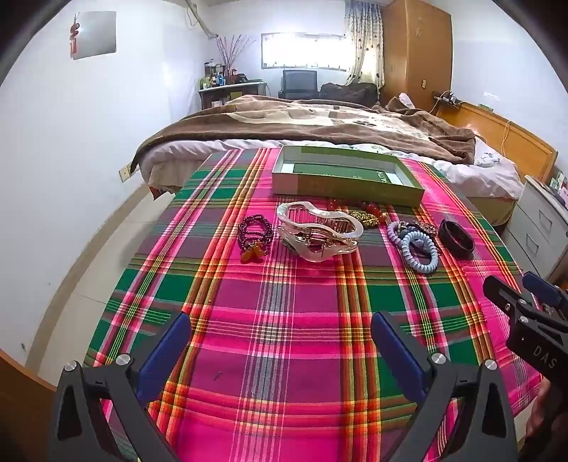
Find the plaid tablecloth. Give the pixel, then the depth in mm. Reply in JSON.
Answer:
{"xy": [277, 320], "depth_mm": 176}

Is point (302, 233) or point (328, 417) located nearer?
point (328, 417)

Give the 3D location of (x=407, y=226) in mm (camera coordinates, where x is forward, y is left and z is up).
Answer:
(252, -165, 29)

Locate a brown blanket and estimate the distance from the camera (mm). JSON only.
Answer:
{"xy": [319, 121], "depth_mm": 945}

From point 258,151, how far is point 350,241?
0.367 meters

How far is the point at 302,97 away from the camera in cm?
220.6

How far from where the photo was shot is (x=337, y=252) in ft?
0.720

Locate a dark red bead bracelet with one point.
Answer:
[254, 232]

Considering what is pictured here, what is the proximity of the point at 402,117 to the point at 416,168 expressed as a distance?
142.1 centimetres

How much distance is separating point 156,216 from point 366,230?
1.295 meters

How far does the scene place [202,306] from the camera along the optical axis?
0.605 feet

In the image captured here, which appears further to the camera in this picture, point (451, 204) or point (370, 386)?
point (451, 204)

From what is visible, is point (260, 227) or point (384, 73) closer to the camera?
point (260, 227)

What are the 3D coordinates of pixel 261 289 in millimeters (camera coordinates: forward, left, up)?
(200, 18, -38)

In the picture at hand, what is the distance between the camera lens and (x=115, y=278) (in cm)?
84.1

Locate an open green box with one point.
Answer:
(346,176)

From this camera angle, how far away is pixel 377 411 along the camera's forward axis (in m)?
0.113

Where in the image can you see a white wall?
(70,142)

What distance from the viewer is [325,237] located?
21.3 centimetres

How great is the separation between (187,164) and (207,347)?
70.2 centimetres

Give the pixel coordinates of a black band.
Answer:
(456, 238)

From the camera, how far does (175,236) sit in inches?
10.18

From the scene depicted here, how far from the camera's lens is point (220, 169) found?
0.408m
